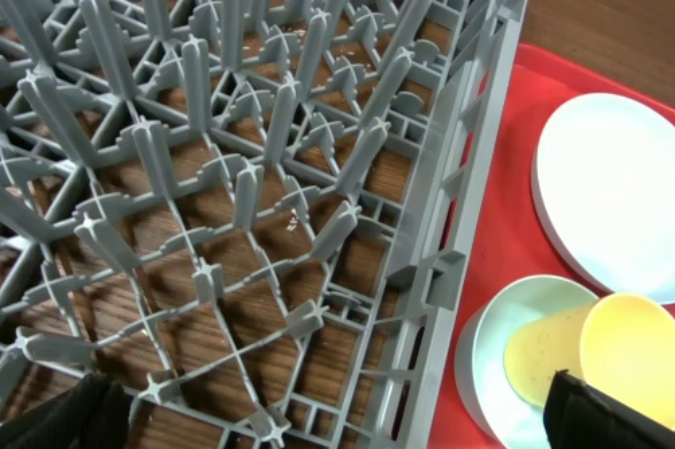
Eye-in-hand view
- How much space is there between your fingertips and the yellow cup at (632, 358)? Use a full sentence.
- From the fingertips, the distance to the yellow cup at (632, 358) comes to 21.5 centimetres.
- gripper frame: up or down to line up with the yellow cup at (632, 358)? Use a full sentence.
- In gripper coordinates, pointing straight at the yellow cup at (632, 358) requires the gripper to move down.
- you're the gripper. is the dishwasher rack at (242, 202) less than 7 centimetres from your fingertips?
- no
